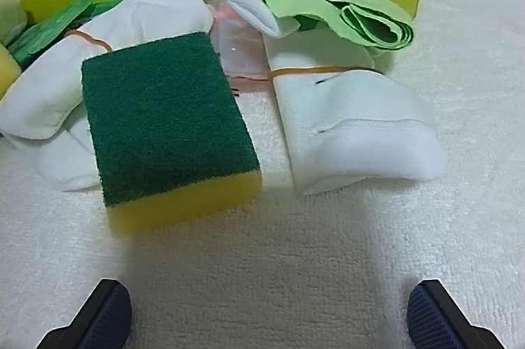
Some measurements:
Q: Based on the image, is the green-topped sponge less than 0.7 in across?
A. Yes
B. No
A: B.
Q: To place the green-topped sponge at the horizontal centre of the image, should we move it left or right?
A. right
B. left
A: A.
